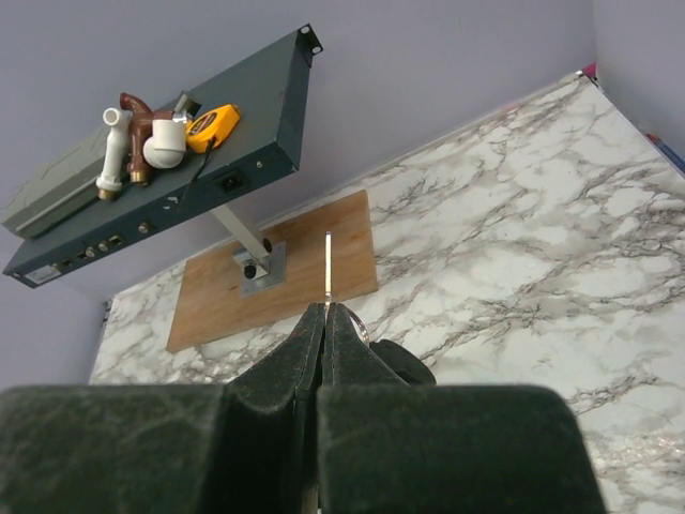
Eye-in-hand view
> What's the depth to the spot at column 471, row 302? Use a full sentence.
The distance between the lens and the spot at column 471, row 302 is 58.4 centimeters.
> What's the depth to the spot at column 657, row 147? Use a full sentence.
The distance between the lens and the spot at column 657, row 147 is 59.4 centimeters.
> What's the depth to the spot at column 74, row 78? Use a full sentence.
The distance between the lens and the spot at column 74, row 78 is 65.1 centimeters.
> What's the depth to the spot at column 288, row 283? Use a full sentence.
The distance between the lens and the spot at column 288, row 283 is 75.4 centimeters.
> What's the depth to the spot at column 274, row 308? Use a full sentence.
The distance between the lens and the spot at column 274, row 308 is 73.7 centimeters.
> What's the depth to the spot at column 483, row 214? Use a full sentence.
The distance between the lens and the spot at column 483, row 214 is 65.6 centimeters.
